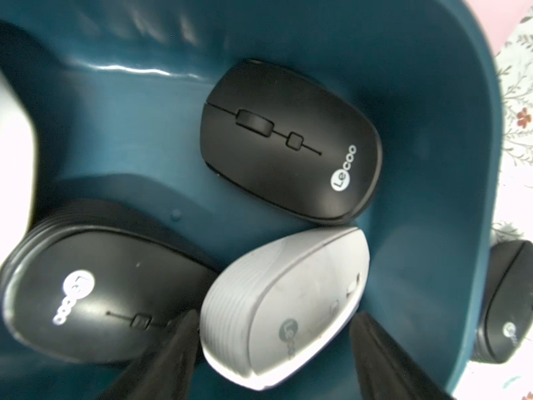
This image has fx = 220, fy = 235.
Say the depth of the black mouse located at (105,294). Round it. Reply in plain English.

Estimated at 3 in.

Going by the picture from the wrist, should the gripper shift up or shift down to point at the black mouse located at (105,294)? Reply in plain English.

Go up to aim at the black mouse located at (105,294).

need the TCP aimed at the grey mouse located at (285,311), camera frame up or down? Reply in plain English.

It has to go up to point at the grey mouse located at (285,311).

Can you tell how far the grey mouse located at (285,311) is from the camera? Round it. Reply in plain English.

Depth: 3 in.

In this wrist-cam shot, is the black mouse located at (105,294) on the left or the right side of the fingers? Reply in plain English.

That's left.

